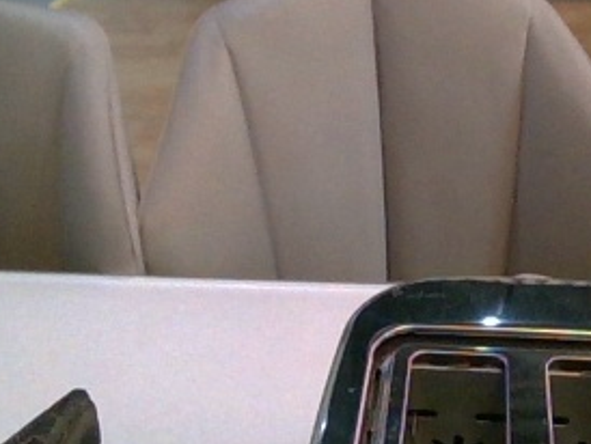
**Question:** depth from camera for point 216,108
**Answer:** 82.0 centimetres.

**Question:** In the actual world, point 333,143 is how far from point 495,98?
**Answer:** 16.8 centimetres.

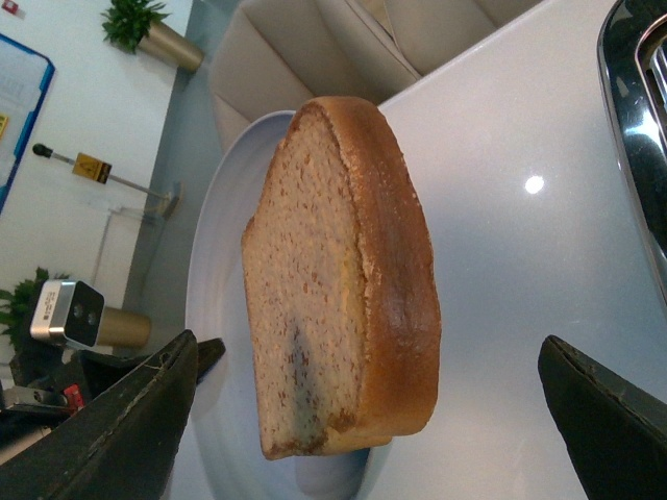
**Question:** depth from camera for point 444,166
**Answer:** 51.0 centimetres.

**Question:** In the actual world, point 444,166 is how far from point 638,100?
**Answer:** 32.7 centimetres.

